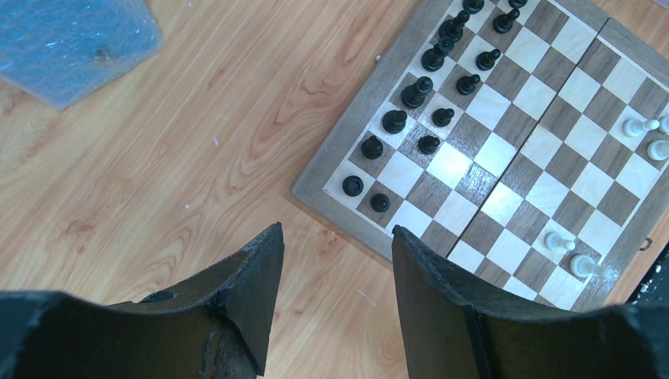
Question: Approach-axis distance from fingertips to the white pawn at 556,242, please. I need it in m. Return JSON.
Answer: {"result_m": 0.07}

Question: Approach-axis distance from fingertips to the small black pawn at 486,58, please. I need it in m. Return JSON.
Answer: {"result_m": 0.19}

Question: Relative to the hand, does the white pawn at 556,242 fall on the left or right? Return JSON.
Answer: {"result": "right"}

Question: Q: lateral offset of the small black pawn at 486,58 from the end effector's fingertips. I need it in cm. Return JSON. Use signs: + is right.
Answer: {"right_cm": 12}

